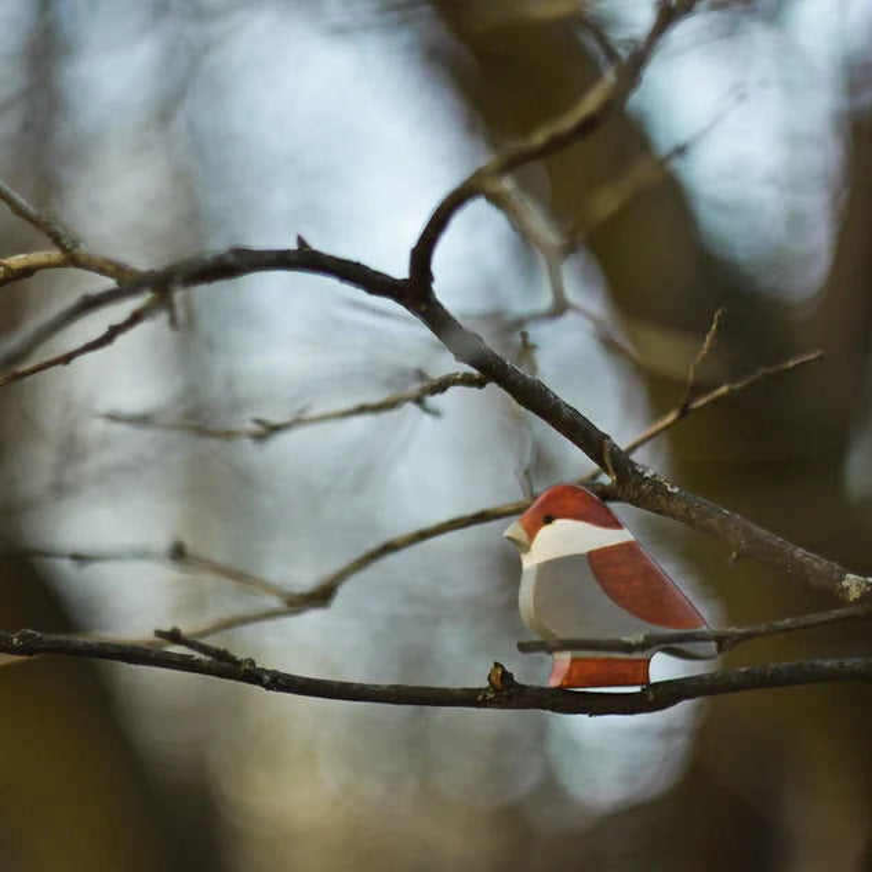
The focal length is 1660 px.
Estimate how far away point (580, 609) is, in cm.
47.2
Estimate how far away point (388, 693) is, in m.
0.43
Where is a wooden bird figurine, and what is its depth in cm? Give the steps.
Position in the image: (595, 589)
Endpoints: (534, 504), (647, 680)
Span in the image = sqrt((647 - 534)^2 + (680 - 504)^2) = 209 px
Actual span: about 6.0 cm
Depth = focal length * actual span / span in the image = 1660 * 6.0 / 209 = 47.7 cm
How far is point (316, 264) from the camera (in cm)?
39.8
